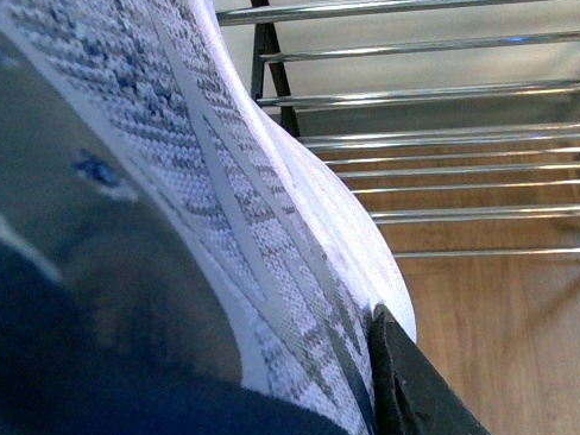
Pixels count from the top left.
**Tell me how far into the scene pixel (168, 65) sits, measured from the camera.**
Pixel (168, 65) appears at a camera distance of 7.8cm.

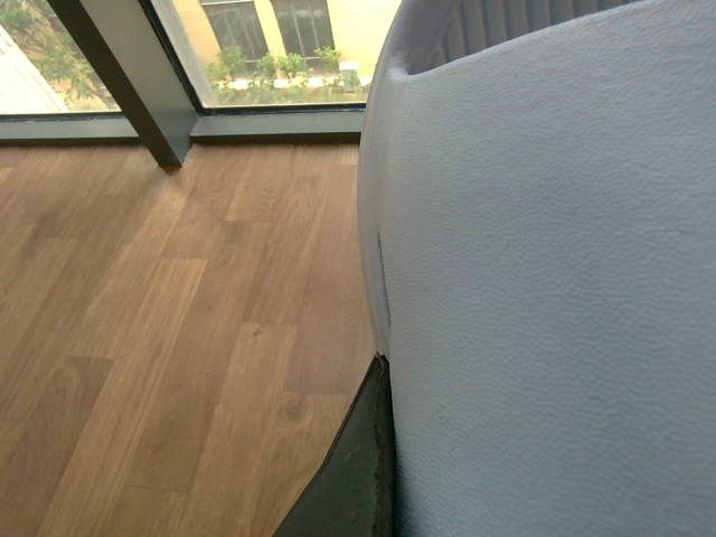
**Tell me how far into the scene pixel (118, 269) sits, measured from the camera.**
Pixel (118, 269) appears at a camera distance of 90.1cm.

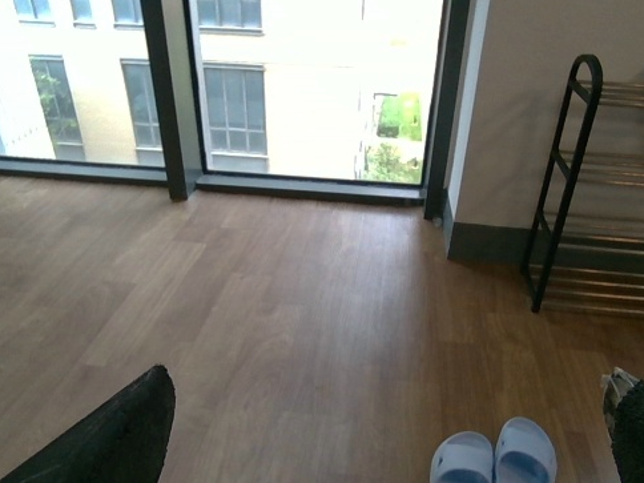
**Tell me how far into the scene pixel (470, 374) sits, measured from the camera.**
Pixel (470, 374) appears at a camera distance of 95.1cm.

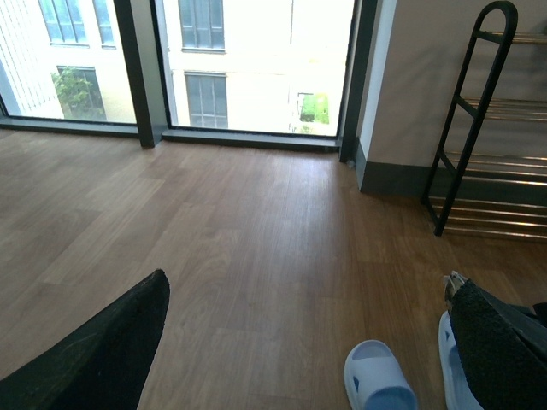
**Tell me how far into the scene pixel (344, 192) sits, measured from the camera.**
Pixel (344, 192) appears at a camera distance of 118.0cm.

